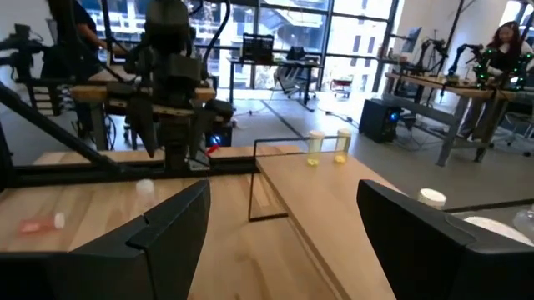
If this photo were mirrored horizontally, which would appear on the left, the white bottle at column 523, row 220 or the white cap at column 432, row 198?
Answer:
the white bottle
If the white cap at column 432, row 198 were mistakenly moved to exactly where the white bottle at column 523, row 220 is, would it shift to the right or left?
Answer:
right
